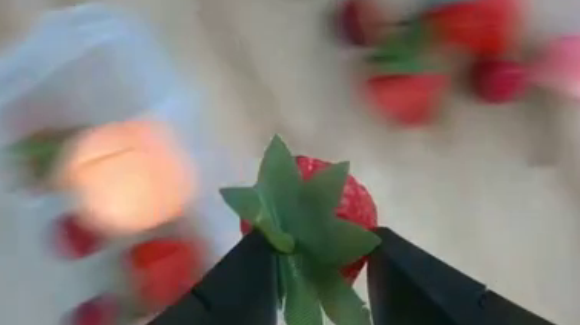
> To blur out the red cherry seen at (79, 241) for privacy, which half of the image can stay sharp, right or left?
right
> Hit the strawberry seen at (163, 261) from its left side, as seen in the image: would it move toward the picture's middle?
yes
